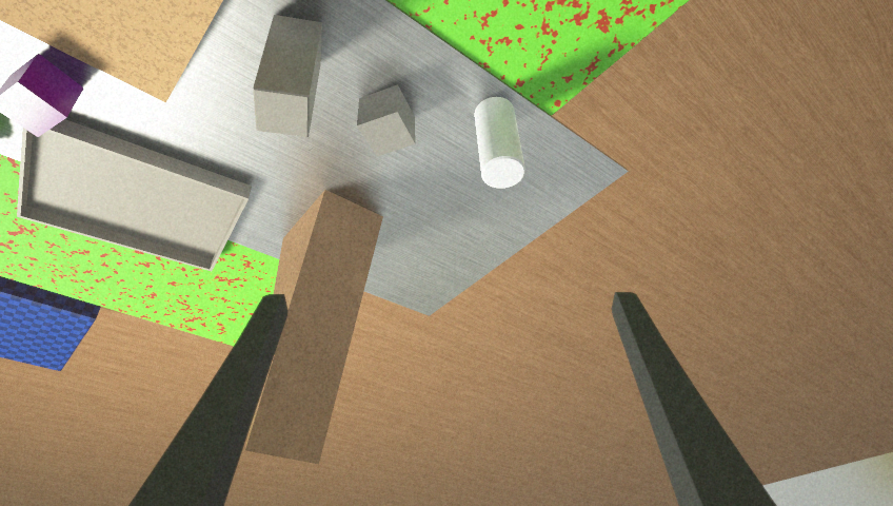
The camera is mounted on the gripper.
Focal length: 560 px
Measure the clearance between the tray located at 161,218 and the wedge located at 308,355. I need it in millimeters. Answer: 45
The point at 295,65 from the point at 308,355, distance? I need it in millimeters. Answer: 221
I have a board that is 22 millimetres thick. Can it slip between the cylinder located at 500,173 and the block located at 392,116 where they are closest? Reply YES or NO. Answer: YES
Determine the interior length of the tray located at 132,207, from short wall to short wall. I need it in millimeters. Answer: 150
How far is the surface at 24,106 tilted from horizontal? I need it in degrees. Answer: 0
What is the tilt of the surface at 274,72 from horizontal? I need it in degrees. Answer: 90
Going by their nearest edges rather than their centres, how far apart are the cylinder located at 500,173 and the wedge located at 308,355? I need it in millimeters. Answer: 129
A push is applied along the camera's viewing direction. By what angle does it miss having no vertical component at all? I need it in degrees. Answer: 38
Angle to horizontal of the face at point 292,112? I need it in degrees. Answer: 0
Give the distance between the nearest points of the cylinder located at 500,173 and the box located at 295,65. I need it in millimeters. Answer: 113
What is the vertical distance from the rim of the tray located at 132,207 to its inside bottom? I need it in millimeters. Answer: 12
